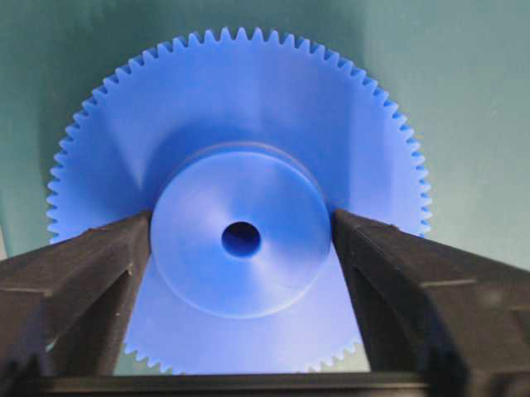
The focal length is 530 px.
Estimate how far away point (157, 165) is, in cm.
15.6
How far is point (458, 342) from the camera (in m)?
0.086
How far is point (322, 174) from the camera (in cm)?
15.9
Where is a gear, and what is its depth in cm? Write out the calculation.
Location: (242, 136)
Edge pixels: (143, 52), (342, 349)
Size in the image = sqrt((342 - 143)^2 + (349 - 52)^2) = 358 px
Real size ≈ 11.2 cm
Depth = focal length * real size / size in the image = 530 * 11.2 / 358 = 16.6 cm
